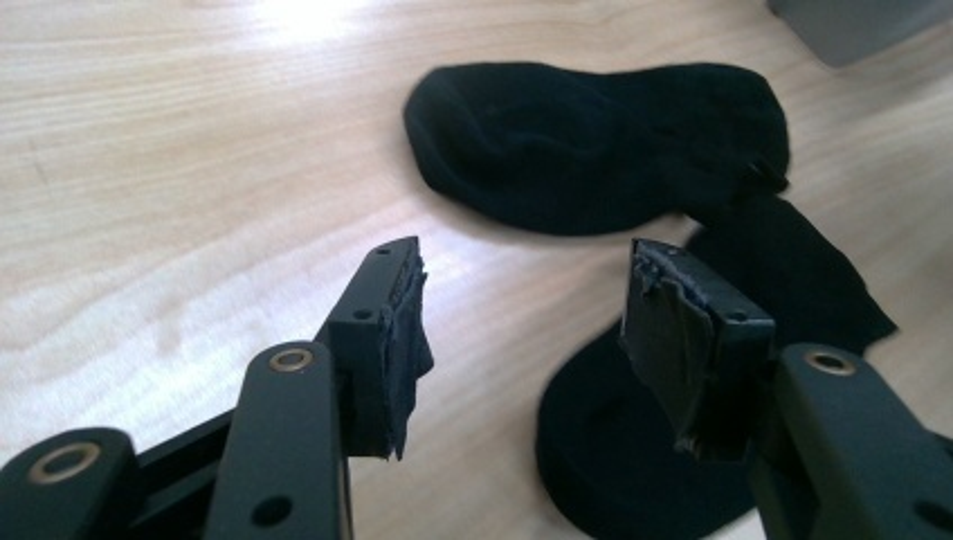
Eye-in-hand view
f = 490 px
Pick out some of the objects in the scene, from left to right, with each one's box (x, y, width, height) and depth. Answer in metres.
black sock: [405, 63, 384, 173]; 0.178 m
black sock: [535, 324, 218, 216]; 0.149 m
black sock: [686, 196, 211, 160]; 0.197 m

